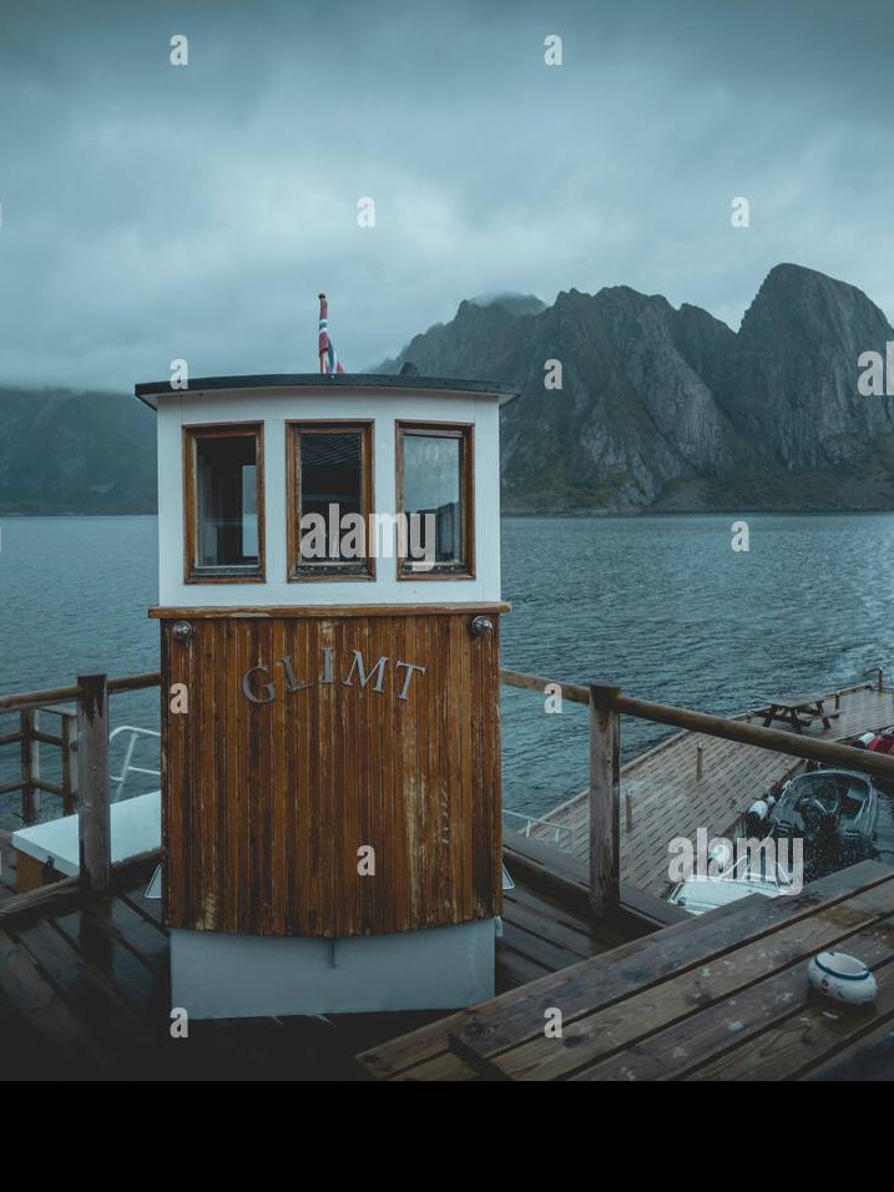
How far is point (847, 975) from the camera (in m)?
3.316
